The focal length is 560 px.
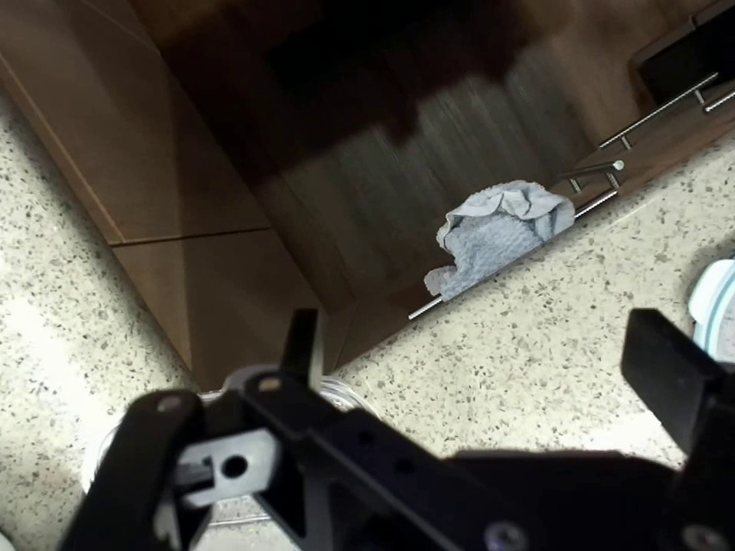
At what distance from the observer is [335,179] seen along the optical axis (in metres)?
1.209

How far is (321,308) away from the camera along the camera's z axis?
1.184 m

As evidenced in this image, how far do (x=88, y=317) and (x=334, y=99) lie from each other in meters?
0.893

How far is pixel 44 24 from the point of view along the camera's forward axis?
0.639 meters

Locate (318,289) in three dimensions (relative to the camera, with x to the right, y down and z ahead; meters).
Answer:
(-0.108, 0.031, 1.231)

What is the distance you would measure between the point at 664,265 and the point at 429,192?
84.3 cm

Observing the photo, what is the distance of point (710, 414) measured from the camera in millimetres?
99

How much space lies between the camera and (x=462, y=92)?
118.5 cm

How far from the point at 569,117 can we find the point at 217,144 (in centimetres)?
72.9

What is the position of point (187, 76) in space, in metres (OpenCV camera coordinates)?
(-0.378, -0.417, 1.182)

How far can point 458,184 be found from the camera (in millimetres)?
1203

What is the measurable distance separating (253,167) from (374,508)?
3.868ft

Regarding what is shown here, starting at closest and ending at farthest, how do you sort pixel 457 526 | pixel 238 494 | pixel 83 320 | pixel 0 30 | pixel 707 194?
pixel 457 526, pixel 238 494, pixel 707 194, pixel 83 320, pixel 0 30

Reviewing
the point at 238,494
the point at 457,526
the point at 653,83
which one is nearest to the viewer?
the point at 457,526

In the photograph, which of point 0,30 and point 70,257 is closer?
point 70,257

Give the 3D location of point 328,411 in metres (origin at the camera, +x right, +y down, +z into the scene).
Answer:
(-0.007, 0.026, 0.107)

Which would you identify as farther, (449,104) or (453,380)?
(449,104)

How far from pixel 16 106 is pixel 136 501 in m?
0.426

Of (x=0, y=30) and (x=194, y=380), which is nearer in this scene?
(x=194, y=380)

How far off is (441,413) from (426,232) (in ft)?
2.747

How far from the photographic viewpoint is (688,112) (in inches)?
29.87

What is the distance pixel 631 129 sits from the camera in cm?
91.6

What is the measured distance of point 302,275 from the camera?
1.150 metres
